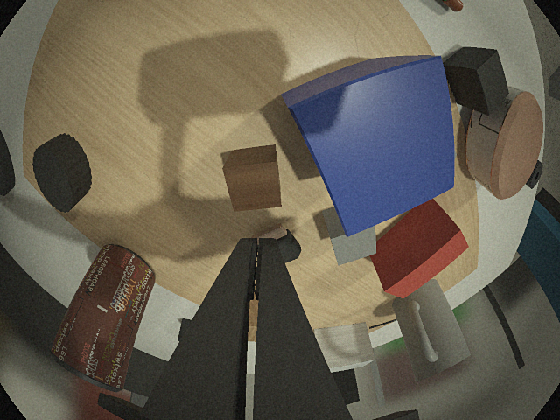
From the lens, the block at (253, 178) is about eighty-eight millimetres away.
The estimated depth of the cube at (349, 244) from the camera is one hundred twelve millimetres.
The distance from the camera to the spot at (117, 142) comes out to ninety-three millimetres.
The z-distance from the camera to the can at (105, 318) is ninety-five millimetres.
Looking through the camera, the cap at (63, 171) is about seventy-five millimetres away.
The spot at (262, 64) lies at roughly seventy-eight millimetres from the camera.
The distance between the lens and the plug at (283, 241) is one hundred thirty-two millimetres.
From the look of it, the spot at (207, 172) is one hundred eleven millimetres from the camera.
